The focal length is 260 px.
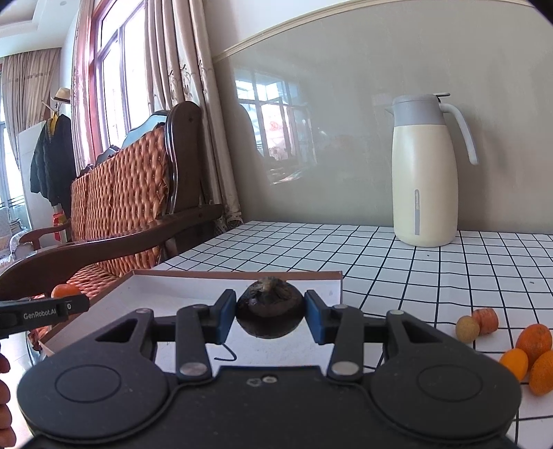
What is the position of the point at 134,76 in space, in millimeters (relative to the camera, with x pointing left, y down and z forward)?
(826, -957, 1170)

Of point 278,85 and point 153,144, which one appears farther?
point 153,144

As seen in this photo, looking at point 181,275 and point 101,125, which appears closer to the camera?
point 181,275

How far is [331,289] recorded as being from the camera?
29.3 centimetres

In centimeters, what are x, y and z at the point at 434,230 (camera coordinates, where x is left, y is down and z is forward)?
(-28.8, -0.8, 39.1)

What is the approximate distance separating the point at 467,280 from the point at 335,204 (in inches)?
16.05

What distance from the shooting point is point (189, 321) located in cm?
8.2

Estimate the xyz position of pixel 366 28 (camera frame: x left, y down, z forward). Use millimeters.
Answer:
(-226, -493, 435)

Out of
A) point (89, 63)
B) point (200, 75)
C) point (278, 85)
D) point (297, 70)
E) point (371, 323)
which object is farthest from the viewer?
point (89, 63)

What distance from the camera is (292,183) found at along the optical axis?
27.72 inches

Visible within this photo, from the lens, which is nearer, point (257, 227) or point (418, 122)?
point (418, 122)

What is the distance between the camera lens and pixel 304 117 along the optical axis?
2.030 ft

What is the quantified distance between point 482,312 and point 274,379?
25.6cm

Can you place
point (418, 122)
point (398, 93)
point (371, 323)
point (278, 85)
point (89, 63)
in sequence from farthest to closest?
point (89, 63) > point (278, 85) > point (398, 93) > point (418, 122) > point (371, 323)

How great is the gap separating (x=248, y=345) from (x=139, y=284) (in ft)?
0.778

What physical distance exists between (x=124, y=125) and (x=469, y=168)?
173.5 cm

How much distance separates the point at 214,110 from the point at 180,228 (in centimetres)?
38.2

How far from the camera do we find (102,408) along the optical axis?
36mm

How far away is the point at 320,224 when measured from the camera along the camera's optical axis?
25.34 inches

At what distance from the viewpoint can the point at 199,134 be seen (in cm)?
74.6

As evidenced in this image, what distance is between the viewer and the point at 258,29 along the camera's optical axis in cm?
60.5

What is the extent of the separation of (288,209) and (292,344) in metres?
0.524

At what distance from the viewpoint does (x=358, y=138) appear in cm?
55.8
